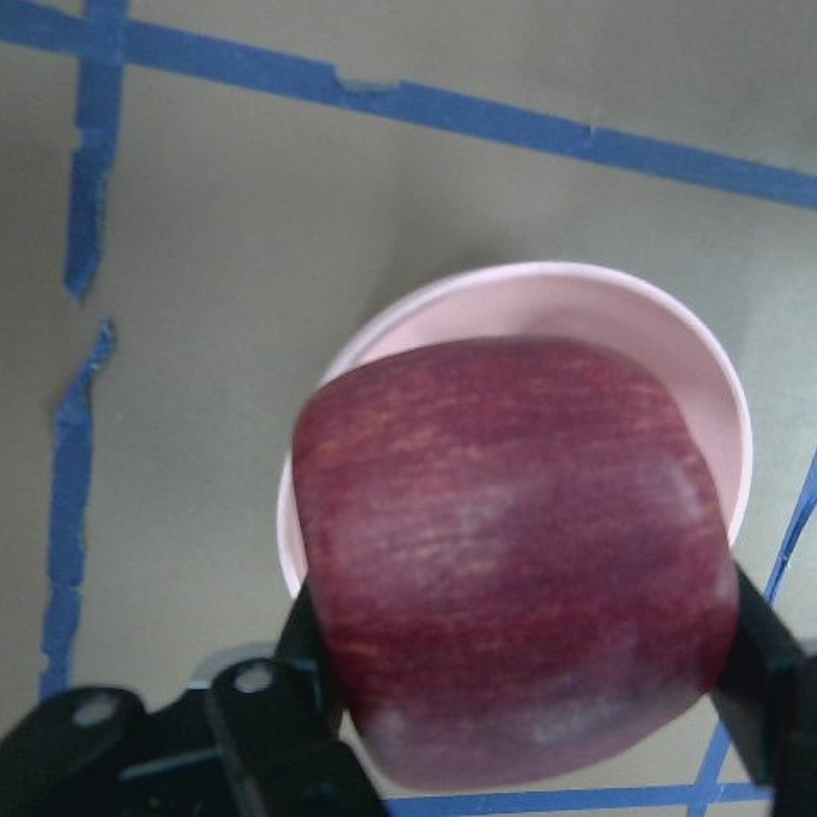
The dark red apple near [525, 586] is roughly 0.066 m across.
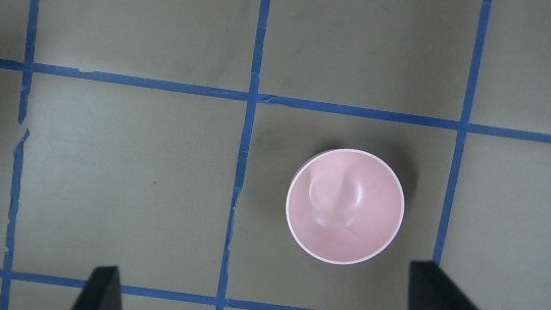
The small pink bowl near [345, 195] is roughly 0.118 m across.
